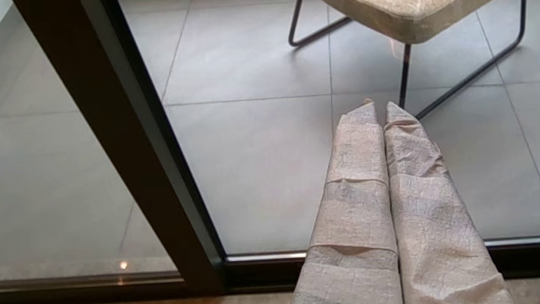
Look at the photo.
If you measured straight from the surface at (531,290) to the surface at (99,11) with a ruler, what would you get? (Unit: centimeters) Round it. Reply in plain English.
It's about 104 centimeters.
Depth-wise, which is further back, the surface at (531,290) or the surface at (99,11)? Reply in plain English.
The surface at (531,290) is further.
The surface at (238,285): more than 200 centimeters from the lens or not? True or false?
False
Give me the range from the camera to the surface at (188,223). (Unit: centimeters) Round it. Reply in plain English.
That's 100 centimeters.
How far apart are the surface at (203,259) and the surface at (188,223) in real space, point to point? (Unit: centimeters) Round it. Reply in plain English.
Roughly 13 centimeters in a straight line.
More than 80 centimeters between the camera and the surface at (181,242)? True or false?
True
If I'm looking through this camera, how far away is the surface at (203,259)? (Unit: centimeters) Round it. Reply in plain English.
Estimated at 109 centimeters.
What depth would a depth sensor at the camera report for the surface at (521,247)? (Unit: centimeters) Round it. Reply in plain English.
It's about 107 centimeters away.
